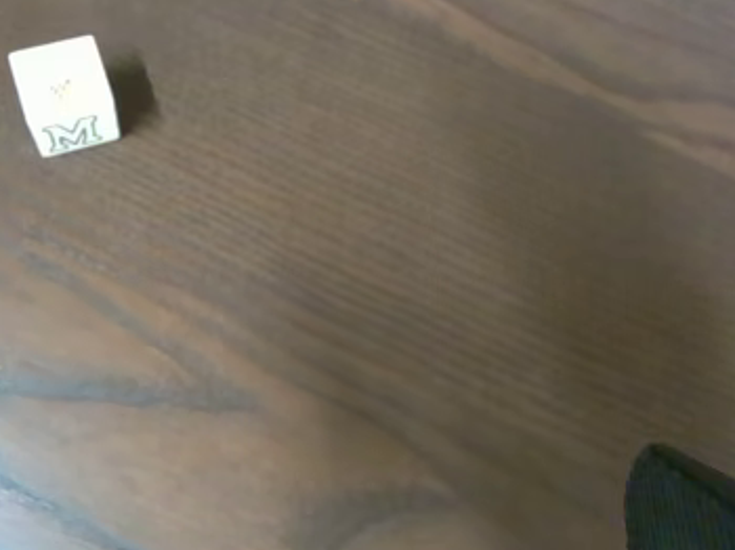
<question>Is the breadth of the block at (59,72) smaller than 2.2 inches? Reply YES or NO.</question>
<answer>YES</answer>
